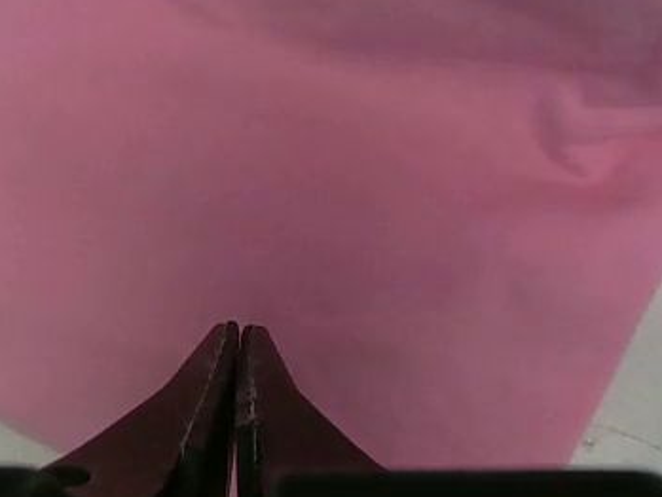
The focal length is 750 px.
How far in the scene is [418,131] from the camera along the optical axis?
0.187m

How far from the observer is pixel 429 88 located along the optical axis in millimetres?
185

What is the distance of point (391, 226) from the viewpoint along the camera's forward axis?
0.192 meters

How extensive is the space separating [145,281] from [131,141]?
0.038 meters

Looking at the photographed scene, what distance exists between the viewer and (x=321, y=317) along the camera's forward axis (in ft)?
0.645

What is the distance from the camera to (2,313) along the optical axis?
0.663 feet

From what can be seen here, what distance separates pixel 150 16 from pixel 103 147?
1.44 inches

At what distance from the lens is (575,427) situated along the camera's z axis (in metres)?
0.200

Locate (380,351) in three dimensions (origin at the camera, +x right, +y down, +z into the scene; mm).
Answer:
(13, 27, 197)

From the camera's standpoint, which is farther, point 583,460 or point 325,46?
point 583,460

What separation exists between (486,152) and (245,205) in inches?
2.45

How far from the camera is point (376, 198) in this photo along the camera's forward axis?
0.627 ft

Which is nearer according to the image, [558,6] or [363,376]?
[558,6]

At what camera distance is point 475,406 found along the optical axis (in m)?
0.198

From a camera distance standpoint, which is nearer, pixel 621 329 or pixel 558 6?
pixel 558 6

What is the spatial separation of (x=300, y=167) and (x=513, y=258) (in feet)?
0.191

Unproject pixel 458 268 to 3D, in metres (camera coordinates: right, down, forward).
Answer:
(0.032, 0.005, 0.192)

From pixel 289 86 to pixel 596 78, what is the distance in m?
0.072

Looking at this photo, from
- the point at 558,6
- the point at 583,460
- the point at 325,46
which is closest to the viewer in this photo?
the point at 558,6

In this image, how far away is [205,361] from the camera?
12.0 centimetres

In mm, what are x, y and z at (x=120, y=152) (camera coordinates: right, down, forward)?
(-57, -26, 196)

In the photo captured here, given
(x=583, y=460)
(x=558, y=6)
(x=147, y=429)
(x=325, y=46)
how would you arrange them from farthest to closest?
(x=583, y=460) → (x=325, y=46) → (x=558, y=6) → (x=147, y=429)

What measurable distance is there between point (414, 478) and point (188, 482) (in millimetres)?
46
